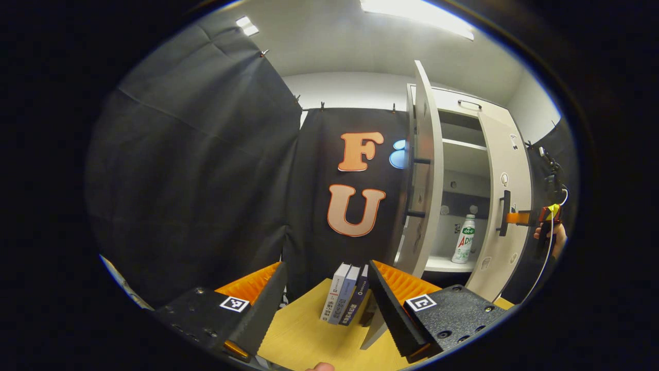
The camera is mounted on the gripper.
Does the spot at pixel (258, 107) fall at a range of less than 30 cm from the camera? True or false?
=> false
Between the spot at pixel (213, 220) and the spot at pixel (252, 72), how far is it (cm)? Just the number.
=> 73.8
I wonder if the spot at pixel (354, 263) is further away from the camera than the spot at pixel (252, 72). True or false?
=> true
